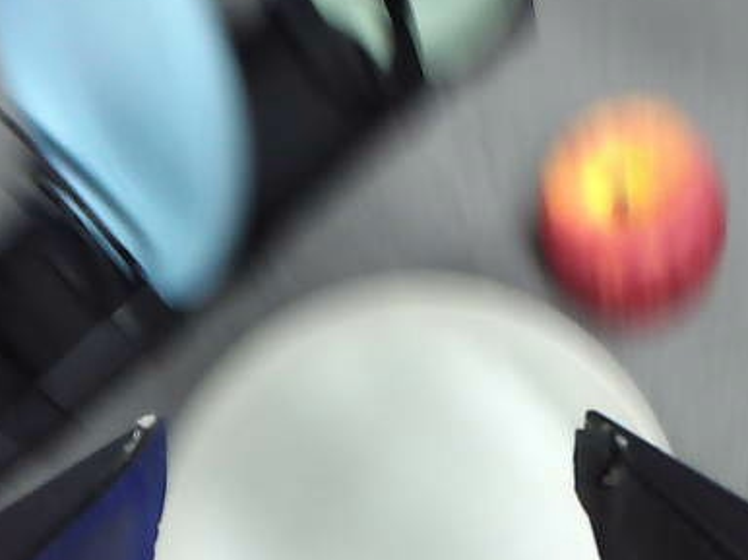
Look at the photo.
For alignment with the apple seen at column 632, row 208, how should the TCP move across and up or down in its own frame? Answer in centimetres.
right: 10.0 / down: 2.8
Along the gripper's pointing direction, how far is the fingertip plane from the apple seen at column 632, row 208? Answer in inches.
8.8
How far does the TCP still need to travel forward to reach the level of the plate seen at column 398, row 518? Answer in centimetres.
18.0
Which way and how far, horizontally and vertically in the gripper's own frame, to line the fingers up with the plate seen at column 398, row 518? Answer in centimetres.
right: 0.8 / down: 14.0
